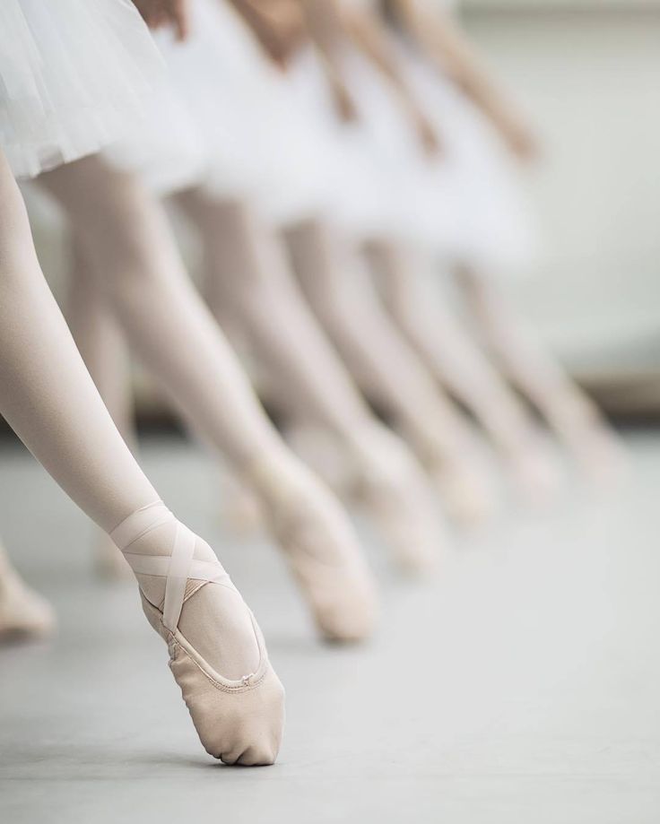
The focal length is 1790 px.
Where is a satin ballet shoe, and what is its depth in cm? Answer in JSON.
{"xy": [201, 686], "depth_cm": 135.1}
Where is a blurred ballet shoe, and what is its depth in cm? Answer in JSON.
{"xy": [317, 548], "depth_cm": 168.5}
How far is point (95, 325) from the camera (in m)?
2.095
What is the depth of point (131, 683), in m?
1.571
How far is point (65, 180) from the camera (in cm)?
156.6
